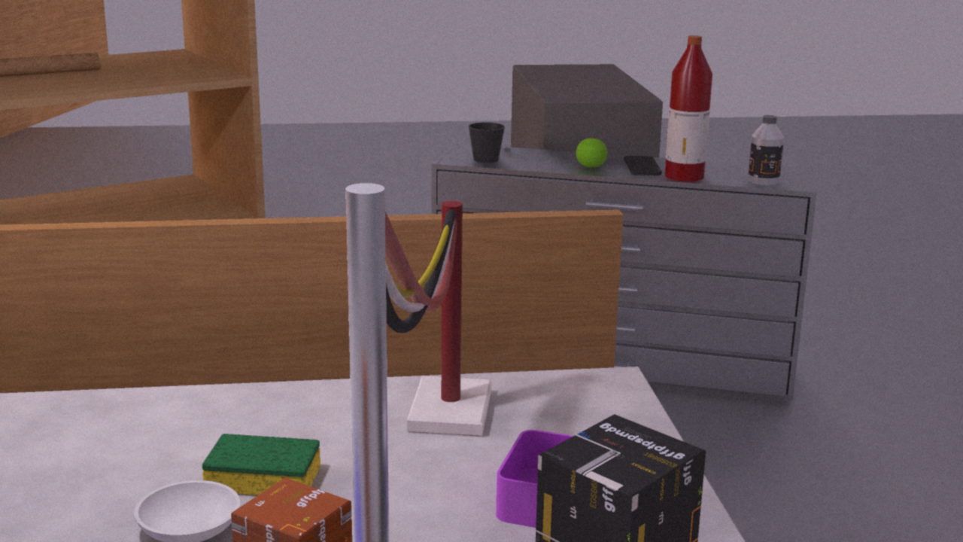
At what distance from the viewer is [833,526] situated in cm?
221.9

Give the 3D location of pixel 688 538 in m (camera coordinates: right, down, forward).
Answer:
(0.119, 0.154, 0.683)

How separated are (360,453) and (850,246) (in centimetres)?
332.4

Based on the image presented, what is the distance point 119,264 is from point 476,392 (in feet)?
1.402

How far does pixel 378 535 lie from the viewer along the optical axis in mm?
715

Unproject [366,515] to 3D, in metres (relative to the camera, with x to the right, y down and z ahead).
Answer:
(-0.069, 0.146, 0.709)

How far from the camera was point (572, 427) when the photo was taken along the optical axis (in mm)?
1121

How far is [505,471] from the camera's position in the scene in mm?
981

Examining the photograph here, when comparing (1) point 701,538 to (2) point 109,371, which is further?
(2) point 109,371

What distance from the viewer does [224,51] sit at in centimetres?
180.2

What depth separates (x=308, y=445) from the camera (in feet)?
3.360

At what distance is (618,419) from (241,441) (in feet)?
1.436

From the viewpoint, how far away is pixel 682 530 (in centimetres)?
67.5

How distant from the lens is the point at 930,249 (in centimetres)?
375.6

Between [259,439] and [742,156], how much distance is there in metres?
4.061

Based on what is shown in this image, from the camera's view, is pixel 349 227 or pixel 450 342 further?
pixel 450 342

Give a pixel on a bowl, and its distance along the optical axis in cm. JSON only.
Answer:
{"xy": [186, 511], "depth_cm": 96.3}

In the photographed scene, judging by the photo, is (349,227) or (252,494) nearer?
(349,227)
